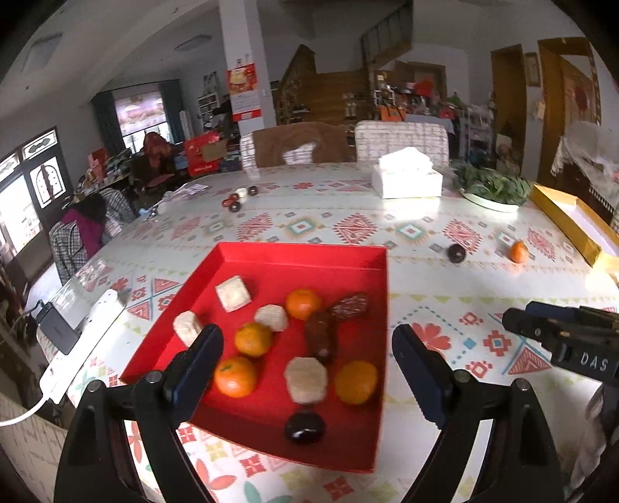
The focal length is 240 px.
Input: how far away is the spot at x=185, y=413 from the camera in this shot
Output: I'd say 0.063 m.
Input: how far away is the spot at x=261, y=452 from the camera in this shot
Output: I'd say 0.113 m.
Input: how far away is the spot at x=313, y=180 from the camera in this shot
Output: I'd say 0.607 m.
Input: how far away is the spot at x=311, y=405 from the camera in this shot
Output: I'd say 0.166 m.
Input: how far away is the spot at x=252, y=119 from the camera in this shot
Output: I'd say 2.253 m.
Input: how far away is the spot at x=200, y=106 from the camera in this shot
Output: I'd say 5.026 m.
